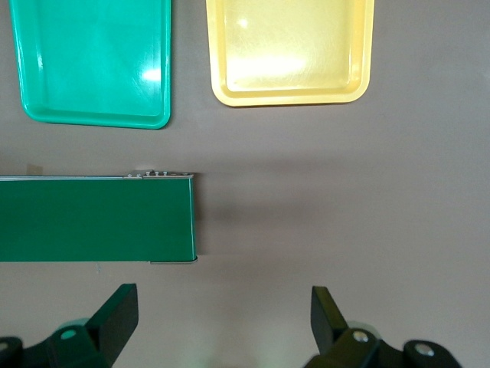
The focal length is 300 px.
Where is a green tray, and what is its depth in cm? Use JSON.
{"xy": [94, 57], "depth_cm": 50.6}
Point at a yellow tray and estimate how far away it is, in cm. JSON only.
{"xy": [279, 51], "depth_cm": 50.6}
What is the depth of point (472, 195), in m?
0.570
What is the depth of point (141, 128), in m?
0.517
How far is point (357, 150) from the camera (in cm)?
54.8
